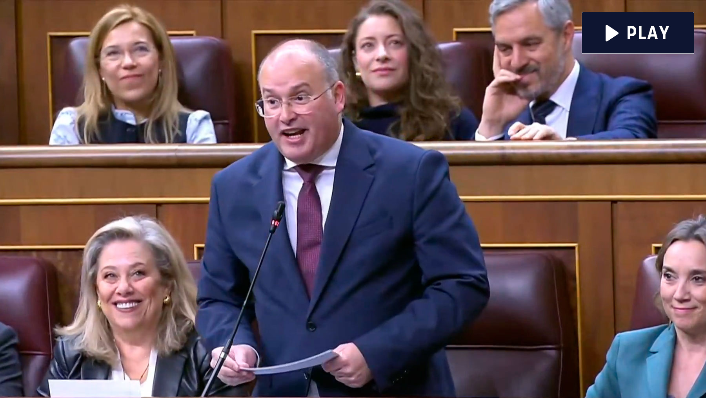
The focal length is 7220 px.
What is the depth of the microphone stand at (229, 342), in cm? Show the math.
Opposite edges: (283, 201), (205, 397)
Physical span: about 40.6 cm
Apparent span = sqrt((283 - 205)^2 + (397 - 201)^2) = 211 px
Distance from the camera = focal length * physical span / apparent span = 7220 * 40.6 / 211 = 1389.3 cm
